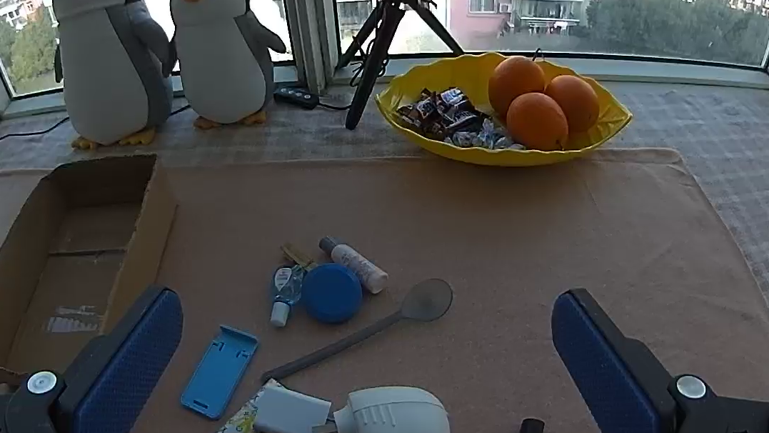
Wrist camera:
**I'm about to grab the blue round lid. How wide is it in inches?**
1.9 inches

**Which is closest to the camera between the yellow bowl and the blue case at (218, 373)?**
the blue case

